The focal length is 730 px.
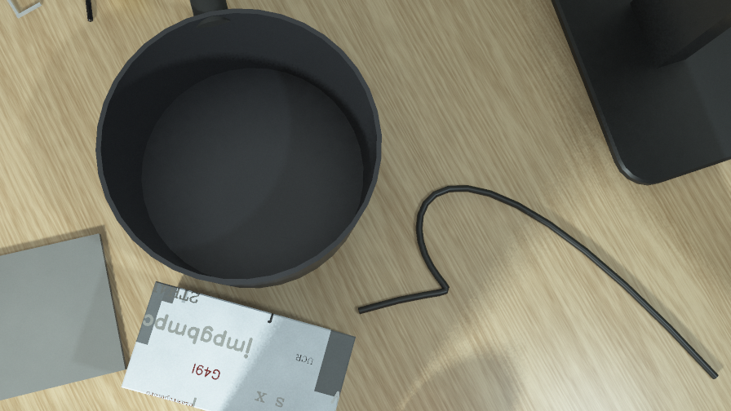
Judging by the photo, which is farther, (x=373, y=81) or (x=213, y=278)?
(x=373, y=81)

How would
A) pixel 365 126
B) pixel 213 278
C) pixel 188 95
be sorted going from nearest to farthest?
pixel 213 278, pixel 365 126, pixel 188 95

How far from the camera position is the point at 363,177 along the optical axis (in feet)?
1.743

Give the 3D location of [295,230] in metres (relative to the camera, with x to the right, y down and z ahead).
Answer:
(-0.050, 0.018, 0.524)

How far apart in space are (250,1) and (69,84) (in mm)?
146

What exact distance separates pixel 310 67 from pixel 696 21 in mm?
262

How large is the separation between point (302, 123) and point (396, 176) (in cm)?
8.0

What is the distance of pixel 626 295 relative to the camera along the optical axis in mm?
536

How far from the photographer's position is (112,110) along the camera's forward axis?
44.6 cm

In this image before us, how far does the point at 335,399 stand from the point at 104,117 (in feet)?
0.716

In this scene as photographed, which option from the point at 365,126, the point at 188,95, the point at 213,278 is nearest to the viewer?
the point at 213,278

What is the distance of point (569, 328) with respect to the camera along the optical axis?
20.86 inches

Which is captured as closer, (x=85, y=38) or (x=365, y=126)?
(x=365, y=126)

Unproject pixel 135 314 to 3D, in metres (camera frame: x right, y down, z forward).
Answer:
(-0.161, 0.076, 0.512)

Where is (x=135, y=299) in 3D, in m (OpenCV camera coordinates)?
(-0.161, 0.066, 0.513)

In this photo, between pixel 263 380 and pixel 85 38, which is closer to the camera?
pixel 263 380

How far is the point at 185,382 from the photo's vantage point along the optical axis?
439 millimetres

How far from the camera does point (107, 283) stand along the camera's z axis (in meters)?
0.509

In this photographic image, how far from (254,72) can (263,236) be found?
4.80 inches

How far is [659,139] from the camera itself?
547 mm

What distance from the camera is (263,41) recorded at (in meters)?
0.493

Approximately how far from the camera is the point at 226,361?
0.443 metres

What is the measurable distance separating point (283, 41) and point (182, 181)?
0.126 m
